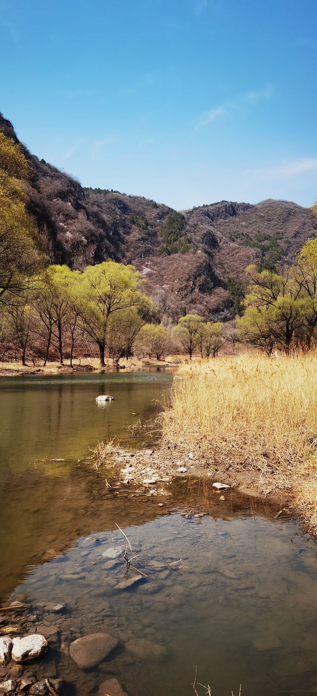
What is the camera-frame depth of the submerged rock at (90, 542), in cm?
466.0
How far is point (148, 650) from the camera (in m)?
2.879
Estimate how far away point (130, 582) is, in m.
3.773
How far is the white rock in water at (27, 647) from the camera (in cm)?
275.2
